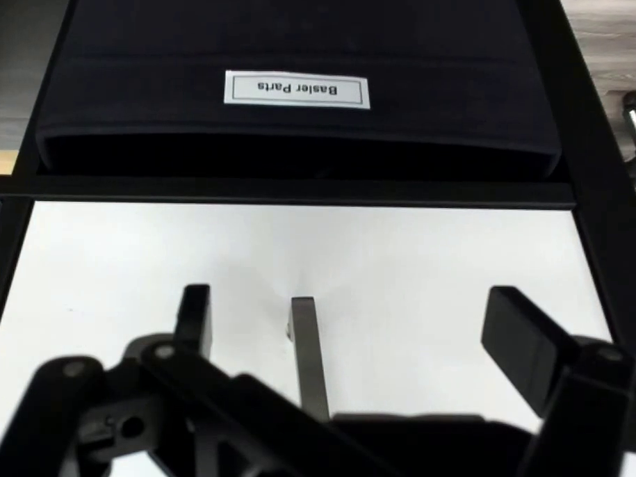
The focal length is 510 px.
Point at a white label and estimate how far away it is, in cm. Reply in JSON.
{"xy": [255, 87], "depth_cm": 31.7}
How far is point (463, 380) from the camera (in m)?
0.262
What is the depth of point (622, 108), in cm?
207.5
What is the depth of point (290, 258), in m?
0.298
